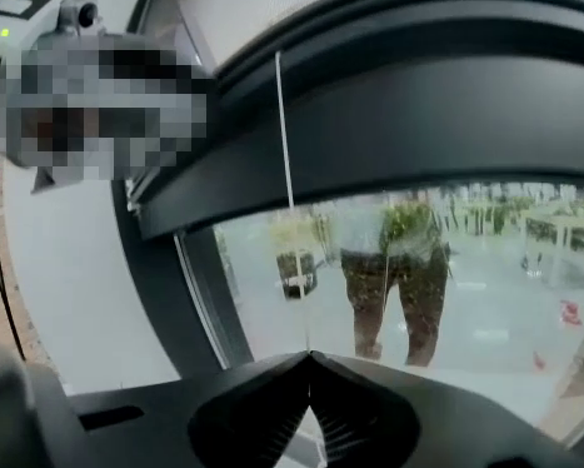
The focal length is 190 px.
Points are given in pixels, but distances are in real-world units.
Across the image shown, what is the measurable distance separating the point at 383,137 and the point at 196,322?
0.53 meters

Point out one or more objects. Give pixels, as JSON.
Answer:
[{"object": "thin cord", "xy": [283, 132]}]

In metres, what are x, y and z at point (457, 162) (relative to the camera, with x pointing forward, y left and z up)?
(0.070, -0.078, 0.037)

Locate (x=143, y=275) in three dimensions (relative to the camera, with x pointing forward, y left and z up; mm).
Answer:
(356, 328, -82)

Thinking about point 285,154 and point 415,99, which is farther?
point 285,154

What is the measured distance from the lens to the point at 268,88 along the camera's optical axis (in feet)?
0.37

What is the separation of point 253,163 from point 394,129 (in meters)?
0.10

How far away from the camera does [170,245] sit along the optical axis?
0.41 metres

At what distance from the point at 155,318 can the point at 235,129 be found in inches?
17.30

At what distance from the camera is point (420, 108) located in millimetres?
74

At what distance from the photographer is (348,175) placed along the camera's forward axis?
0.10 metres

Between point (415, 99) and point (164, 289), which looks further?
point (164, 289)

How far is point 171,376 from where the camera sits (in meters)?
0.37

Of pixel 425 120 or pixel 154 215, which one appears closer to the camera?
pixel 425 120

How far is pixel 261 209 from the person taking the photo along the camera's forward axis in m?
0.16

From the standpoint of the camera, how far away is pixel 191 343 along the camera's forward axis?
41.4 centimetres

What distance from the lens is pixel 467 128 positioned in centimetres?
6.4

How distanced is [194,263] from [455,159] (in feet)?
1.63
